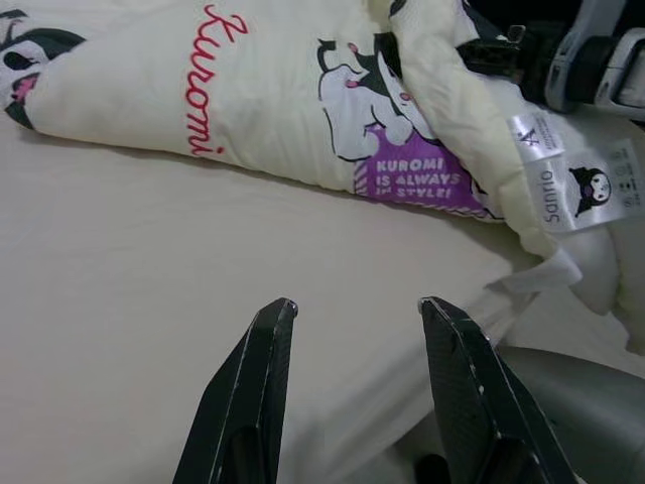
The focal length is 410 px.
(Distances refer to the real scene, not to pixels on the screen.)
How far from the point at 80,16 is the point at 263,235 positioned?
1.069ft

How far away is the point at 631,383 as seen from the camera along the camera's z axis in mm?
364

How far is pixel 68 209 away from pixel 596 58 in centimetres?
45.1

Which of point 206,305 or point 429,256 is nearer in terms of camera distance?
point 206,305

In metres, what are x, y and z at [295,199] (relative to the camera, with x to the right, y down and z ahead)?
(-0.025, -0.043, 0.397)

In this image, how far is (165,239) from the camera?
35.0 centimetres

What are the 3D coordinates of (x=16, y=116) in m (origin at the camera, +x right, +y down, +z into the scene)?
(-0.276, -0.116, 0.369)

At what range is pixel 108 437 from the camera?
259mm

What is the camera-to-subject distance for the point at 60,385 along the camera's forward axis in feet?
0.891

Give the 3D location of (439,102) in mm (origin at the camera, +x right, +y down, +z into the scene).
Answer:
(105, -126, 362)

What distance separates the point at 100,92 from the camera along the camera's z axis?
36.2cm

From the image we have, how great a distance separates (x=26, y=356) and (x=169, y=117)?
219 millimetres

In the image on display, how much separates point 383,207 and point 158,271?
216mm

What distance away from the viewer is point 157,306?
31.4 cm

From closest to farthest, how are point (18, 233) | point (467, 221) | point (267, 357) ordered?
1. point (267, 357)
2. point (18, 233)
3. point (467, 221)

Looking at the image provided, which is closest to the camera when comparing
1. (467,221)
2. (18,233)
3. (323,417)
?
(323,417)

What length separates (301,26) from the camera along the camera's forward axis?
0.388 meters

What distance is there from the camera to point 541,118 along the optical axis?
13.21 inches

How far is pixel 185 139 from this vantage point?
37.7 cm

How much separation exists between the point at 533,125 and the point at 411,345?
20.7cm

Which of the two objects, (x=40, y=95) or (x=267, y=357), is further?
(x=40, y=95)

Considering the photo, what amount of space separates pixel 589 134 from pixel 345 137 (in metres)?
0.204

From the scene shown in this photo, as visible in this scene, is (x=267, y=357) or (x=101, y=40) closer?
(x=267, y=357)
